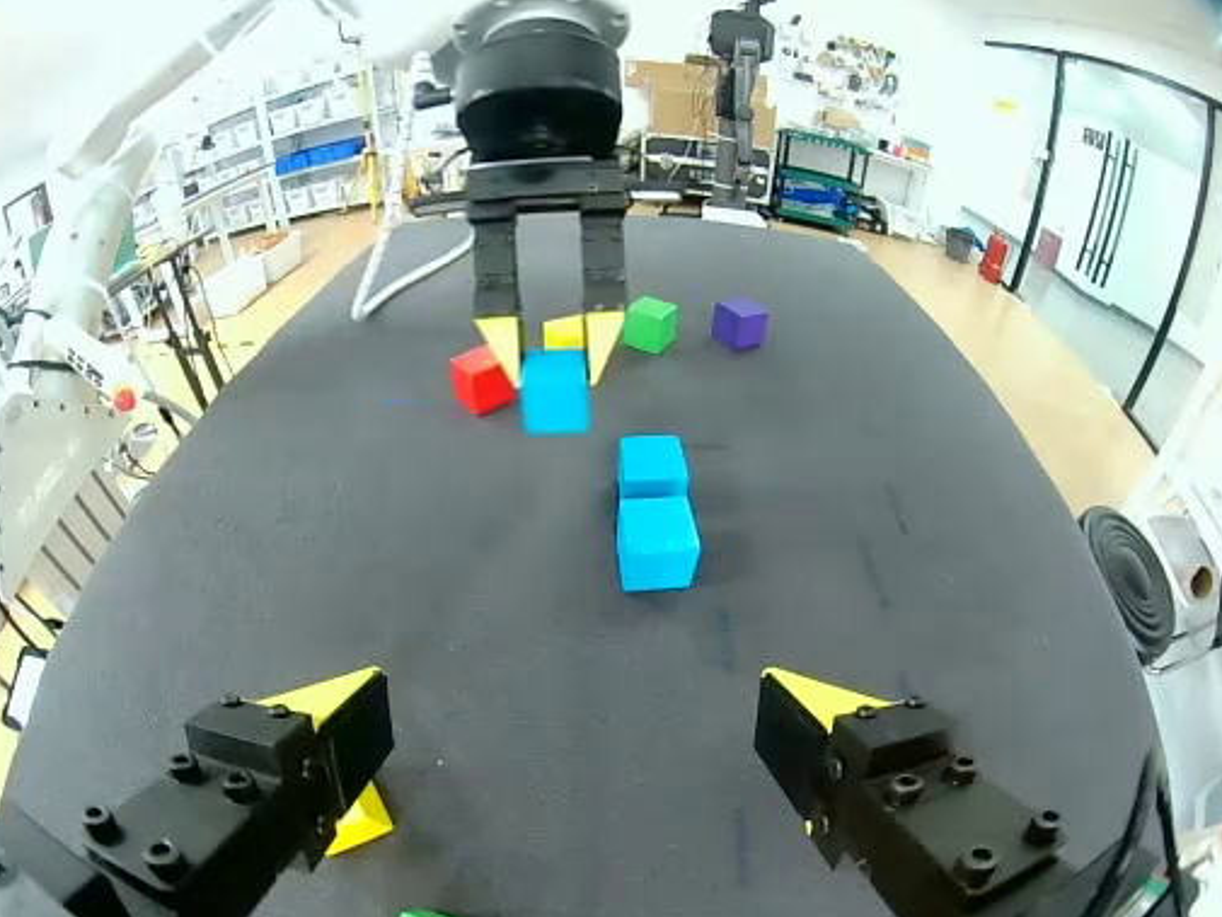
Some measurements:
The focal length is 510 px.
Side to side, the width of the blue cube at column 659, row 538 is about 0.033 meters.
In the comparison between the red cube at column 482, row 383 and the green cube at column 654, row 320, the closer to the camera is the red cube.
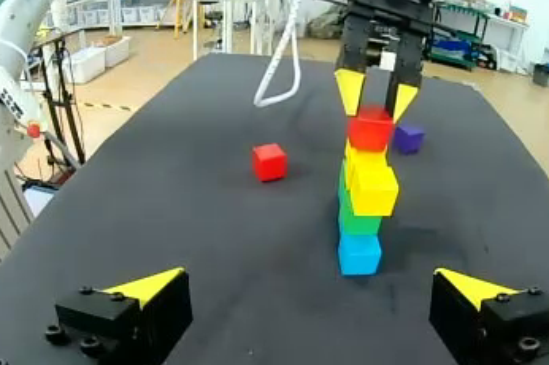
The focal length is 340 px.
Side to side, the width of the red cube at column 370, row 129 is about 0.037 meters.
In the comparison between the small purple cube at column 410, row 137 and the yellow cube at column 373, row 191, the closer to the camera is the yellow cube.
